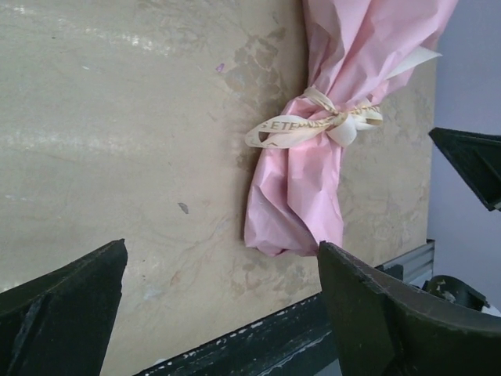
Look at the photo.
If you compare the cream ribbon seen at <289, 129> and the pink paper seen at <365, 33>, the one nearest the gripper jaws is the cream ribbon.
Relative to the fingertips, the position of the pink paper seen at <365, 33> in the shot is higher.
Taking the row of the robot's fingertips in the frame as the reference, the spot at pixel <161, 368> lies below it.
